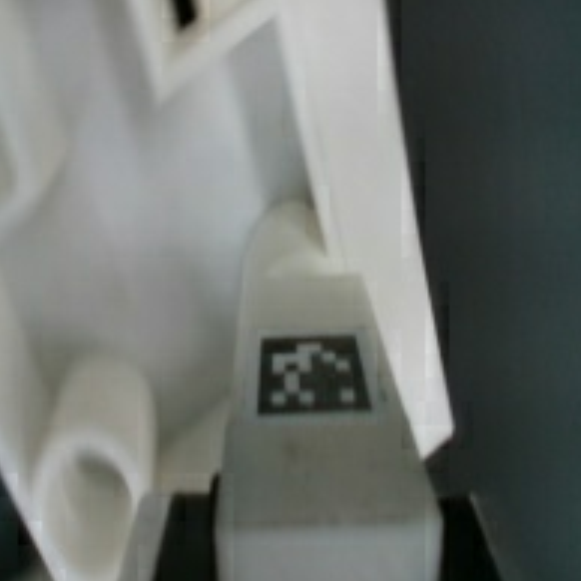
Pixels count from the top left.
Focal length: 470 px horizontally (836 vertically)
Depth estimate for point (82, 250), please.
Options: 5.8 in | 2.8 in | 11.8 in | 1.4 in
5.8 in
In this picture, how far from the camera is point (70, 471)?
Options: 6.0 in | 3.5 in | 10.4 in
6.0 in
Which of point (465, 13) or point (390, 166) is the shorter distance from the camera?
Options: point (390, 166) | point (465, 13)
point (390, 166)
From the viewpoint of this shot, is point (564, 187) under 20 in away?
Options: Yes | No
Yes
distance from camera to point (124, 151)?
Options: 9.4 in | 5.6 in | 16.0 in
5.6 in
